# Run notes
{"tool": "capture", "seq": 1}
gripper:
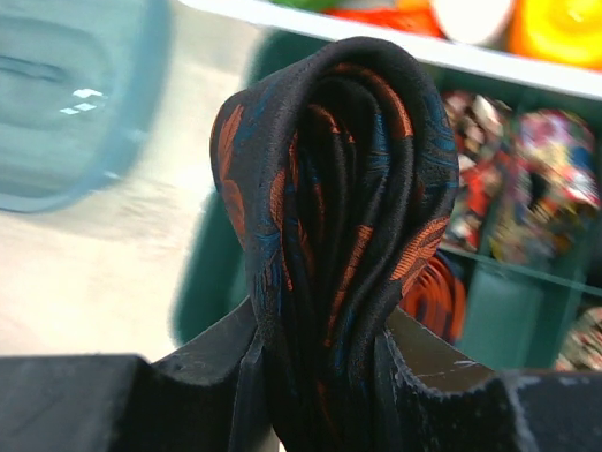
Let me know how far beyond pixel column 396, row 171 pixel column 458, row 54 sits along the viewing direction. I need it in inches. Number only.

6.9

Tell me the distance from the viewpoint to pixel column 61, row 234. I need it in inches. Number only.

16.4

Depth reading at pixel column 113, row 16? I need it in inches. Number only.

16.9

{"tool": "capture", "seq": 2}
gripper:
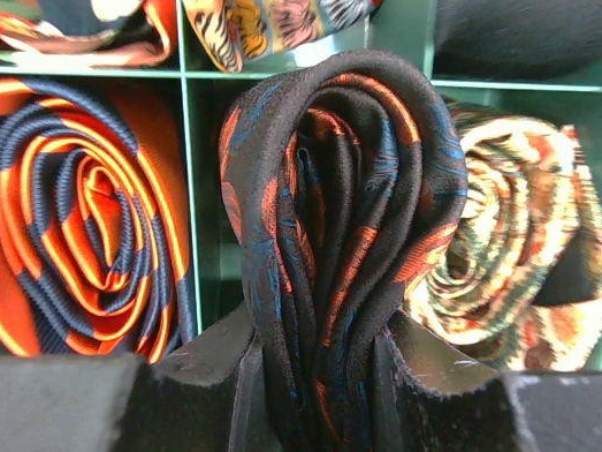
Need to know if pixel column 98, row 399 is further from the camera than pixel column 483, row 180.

no

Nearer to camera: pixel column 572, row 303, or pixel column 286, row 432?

pixel column 286, row 432

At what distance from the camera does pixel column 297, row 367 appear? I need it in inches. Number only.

3.6

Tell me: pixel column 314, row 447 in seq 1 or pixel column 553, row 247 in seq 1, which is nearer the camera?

pixel column 314, row 447 in seq 1

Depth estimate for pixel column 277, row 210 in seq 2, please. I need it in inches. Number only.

3.3

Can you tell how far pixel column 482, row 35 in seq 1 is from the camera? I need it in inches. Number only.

11.3

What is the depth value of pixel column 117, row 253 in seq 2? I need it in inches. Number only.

6.0

